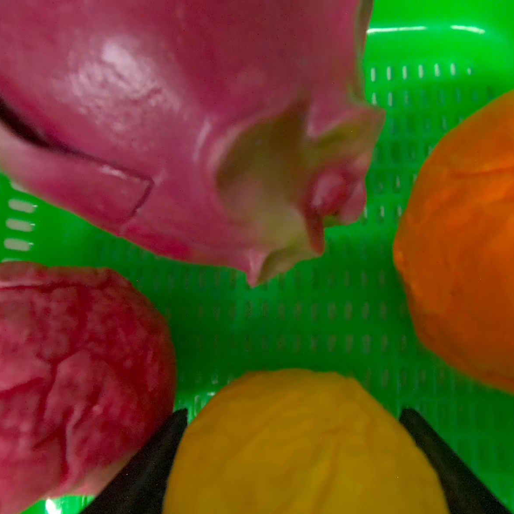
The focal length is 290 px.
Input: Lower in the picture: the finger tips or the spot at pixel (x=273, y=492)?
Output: the spot at pixel (x=273, y=492)
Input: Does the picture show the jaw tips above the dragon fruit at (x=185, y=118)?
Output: no
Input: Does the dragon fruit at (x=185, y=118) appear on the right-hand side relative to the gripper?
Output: no
